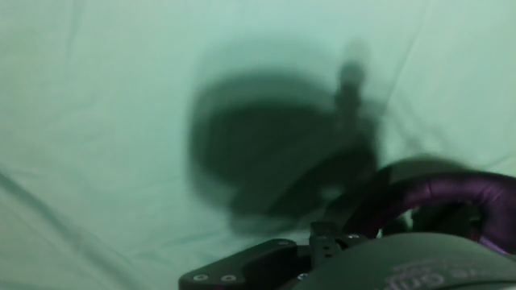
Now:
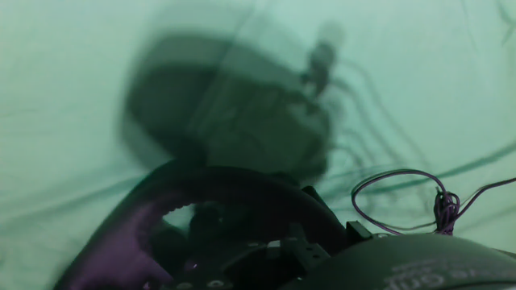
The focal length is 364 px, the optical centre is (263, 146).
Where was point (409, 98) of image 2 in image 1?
out of view
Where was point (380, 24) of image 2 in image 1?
out of view
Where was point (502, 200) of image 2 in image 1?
out of view
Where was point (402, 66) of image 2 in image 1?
out of view
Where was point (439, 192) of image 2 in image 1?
out of view
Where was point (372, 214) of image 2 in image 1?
out of view
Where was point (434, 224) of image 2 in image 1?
out of view
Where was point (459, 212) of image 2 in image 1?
out of view
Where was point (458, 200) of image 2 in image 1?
out of view
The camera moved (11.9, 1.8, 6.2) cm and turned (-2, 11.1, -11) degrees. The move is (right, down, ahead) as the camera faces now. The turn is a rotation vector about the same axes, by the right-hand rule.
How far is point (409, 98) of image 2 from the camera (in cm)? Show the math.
In image 1: out of view, so can't triangulate
Depth by eye ≈ 40.3 cm
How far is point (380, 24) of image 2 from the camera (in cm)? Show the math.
In image 1: out of view, so can't triangulate
Depth by eye ≈ 36.9 cm
